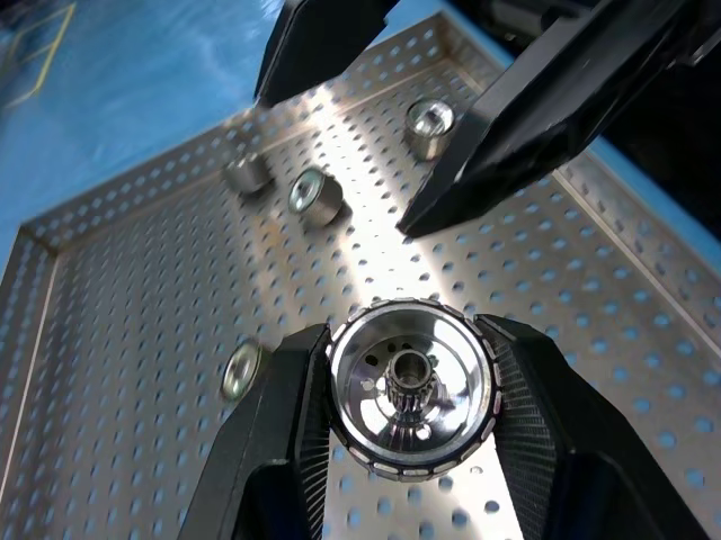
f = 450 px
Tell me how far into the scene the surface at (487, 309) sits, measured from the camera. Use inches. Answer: 9.1
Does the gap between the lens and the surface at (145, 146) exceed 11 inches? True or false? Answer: True.
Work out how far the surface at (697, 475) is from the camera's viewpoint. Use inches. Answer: 6.6
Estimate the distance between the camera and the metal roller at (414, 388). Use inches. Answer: 3.4
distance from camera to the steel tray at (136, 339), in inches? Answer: 12.2
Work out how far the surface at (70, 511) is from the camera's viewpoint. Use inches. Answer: 10.1
